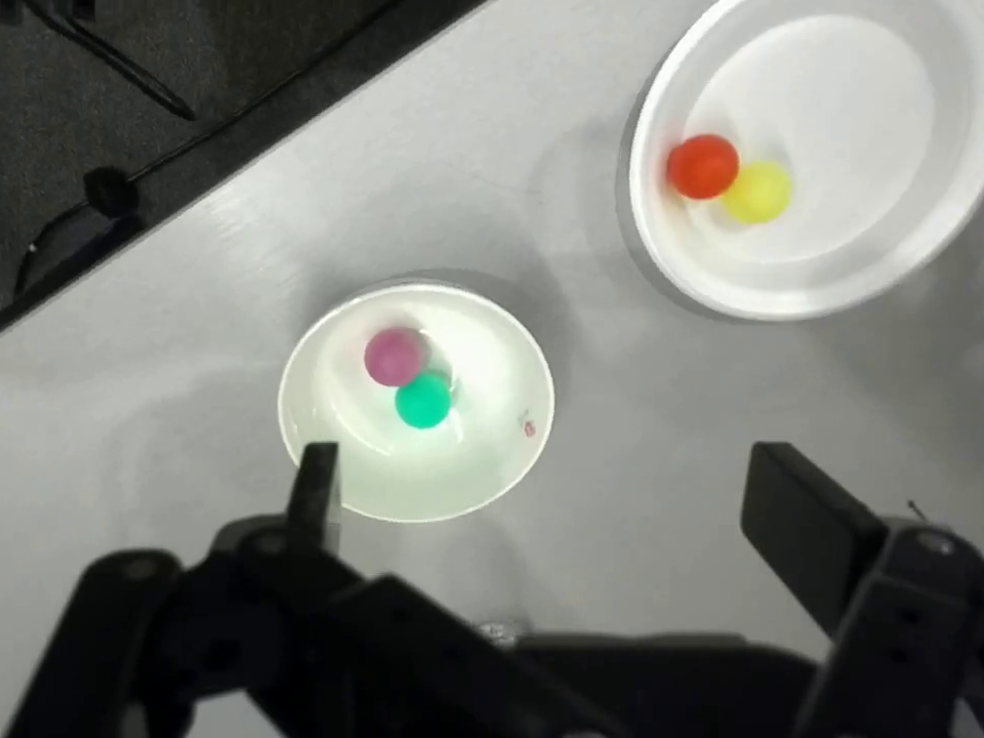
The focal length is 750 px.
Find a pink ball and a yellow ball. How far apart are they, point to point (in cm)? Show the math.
Pink ball: pixel (395, 356), depth ≈ 50.9 cm
Yellow ball: pixel (756, 194), depth ≈ 46.8 cm
Difference in the image plane ≈ 24.6 cm
Depth difference = 50.9 − 46.8 = 4.1 cm
Total distance = √(difference in the image plane² + depth difference²) = √(24.6² + 4.1²) = 24.9 cm
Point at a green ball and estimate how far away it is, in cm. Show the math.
Location: (422, 400)
Opposite edges: (402, 419), (448, 384)
Apparent span = √((448 − 402)² + (419 − 384)²) = 58 px
Actual span ≈ 4.1 cm
Distance from the camera = focal length × actual span ÷ apparent span = 750 × 4.1 ÷ 58 = 53.0 cm
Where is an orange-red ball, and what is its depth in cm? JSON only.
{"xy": [701, 165], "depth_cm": 45.2}
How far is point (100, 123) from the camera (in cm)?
128.0
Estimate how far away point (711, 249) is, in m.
0.503
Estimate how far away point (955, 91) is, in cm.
45.4
